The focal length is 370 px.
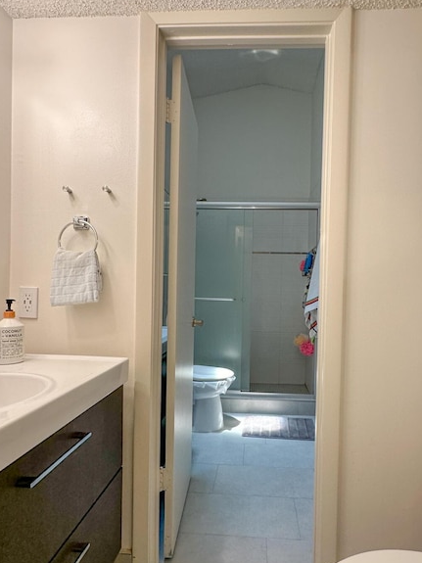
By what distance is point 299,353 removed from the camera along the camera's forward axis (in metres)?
3.63

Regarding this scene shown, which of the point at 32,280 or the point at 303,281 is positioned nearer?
the point at 32,280

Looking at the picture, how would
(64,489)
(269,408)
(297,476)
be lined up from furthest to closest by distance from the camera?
(269,408)
(297,476)
(64,489)

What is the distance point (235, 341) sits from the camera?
137 inches

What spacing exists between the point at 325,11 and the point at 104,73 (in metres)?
0.81

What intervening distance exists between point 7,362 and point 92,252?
442 millimetres

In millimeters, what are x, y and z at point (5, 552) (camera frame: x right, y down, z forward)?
(-383, 511, 702)

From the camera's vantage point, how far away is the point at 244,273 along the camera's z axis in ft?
11.6

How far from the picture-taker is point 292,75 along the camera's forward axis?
10.8 ft

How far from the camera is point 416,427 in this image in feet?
4.04

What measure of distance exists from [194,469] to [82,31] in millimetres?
2237

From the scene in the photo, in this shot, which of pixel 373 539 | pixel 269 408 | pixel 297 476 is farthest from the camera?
pixel 269 408

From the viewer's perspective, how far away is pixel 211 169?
367 centimetres

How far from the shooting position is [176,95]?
1.53 metres

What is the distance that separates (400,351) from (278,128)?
2887mm

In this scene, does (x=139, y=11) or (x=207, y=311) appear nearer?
(x=139, y=11)

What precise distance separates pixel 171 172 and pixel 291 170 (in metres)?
2.30

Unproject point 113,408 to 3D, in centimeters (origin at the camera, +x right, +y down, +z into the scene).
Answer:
(-31, 42, 121)

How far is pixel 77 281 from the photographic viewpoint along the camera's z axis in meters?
1.32

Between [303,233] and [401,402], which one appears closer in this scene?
[401,402]

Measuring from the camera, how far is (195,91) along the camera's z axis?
3.58 m

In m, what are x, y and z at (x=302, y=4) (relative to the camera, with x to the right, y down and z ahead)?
(0.31, -0.94, 1.27)

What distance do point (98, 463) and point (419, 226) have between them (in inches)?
51.3
